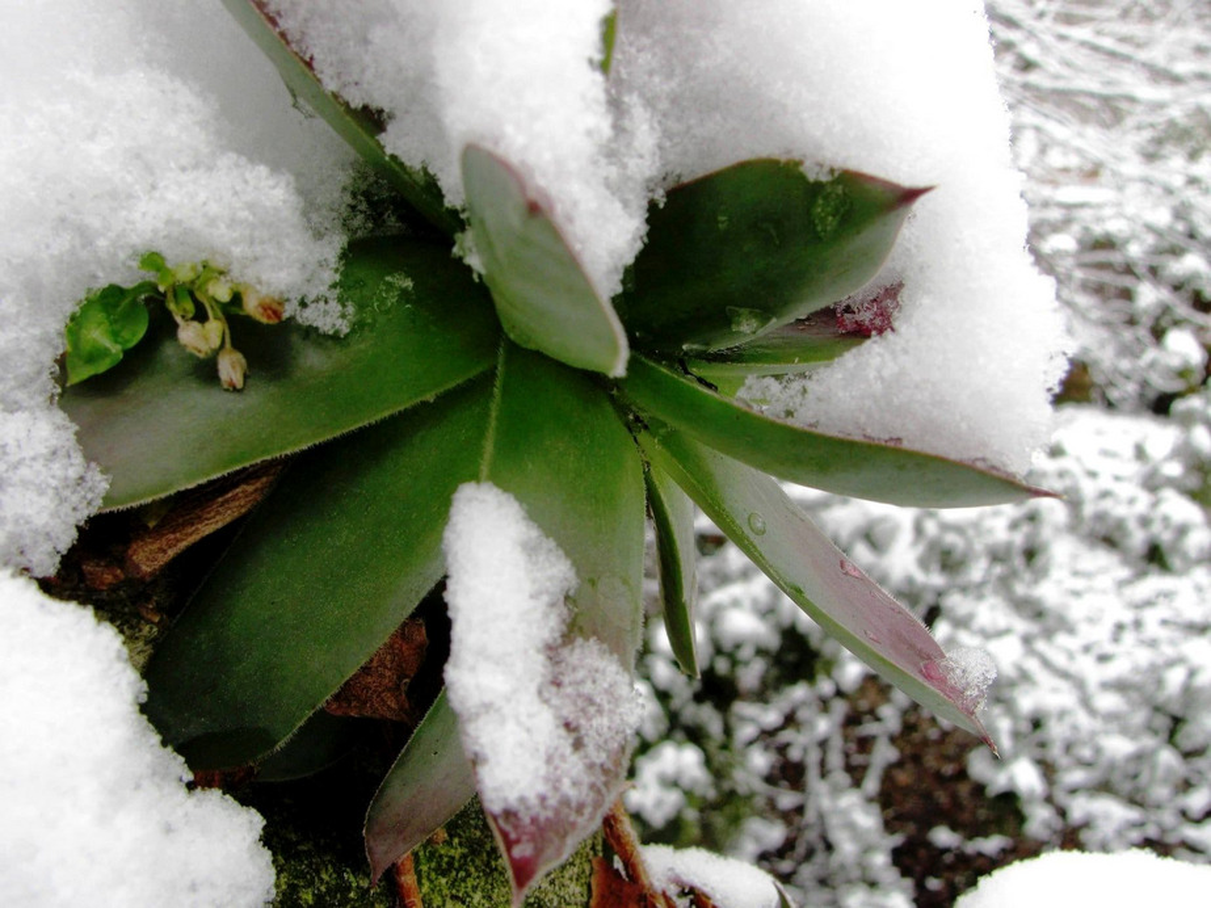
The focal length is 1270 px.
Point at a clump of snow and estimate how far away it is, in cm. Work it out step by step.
Location: (528, 669)
Edge pixels: (472, 483), (575, 824)
Apparent span = sqrt((575 - 472)^2 + (824 - 483)^2) = 356 px
True span: about 3.3 cm
Depth = focal length * true span / apparent span = 1270 * 3.3 / 356 = 11.8 cm
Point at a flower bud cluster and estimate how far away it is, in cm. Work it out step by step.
Location: (213, 311)
Edge pixels: (155, 252), (247, 374)
Apparent span = sqrt((247 - 155)^2 + (374 - 252)^2) = 153 px
True span: about 1.4 cm
Depth = focal length * true span / apparent span = 1270 * 1.4 / 153 = 11.6 cm
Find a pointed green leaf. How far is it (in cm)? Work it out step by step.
Location: (289, 375)
Edge pixels: (88, 454), (486, 301)
Apparent span = sqrt((486 - 88)^2 + (454 - 301)^2) = 426 px
True span: about 4.1 cm
Depth = focal length * true span / apparent span = 1270 * 4.1 / 426 = 12.2 cm
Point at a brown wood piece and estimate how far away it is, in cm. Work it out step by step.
Location: (198, 518)
Edge pixels: (126, 566), (284, 461)
Apparent span = sqrt((284 - 126)^2 + (566 - 461)^2) = 190 px
True span: about 1.9 cm
Depth = focal length * true span / apparent span = 1270 * 1.9 / 190 = 12.7 cm
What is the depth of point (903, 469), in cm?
12.2
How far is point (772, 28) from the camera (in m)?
0.13
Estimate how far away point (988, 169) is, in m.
0.14
